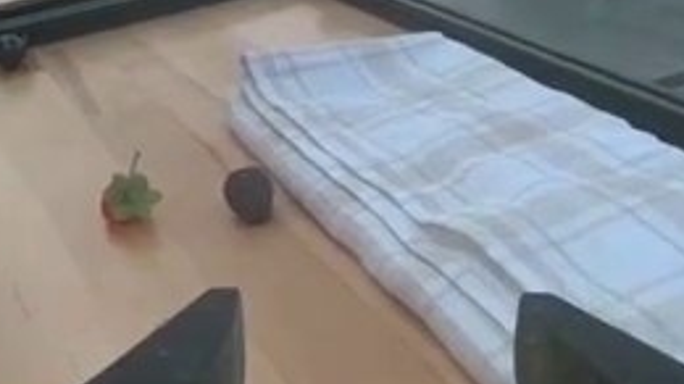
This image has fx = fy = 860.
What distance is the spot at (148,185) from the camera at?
17.8 inches.
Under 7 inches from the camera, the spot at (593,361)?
Yes.
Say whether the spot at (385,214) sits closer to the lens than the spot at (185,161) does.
Yes.
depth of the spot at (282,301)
13.9 inches.
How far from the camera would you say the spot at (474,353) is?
11.9 inches.
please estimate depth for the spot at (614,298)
12.0 inches.
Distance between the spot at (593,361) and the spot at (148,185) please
15.2 inches.
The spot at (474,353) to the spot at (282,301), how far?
3.5 inches.
